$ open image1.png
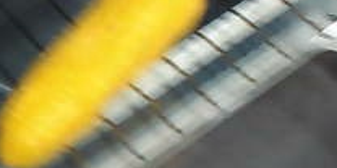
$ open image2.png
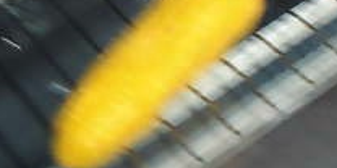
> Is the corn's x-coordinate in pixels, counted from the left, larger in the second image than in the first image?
yes
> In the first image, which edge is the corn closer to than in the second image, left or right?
left
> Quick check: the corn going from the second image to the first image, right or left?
left
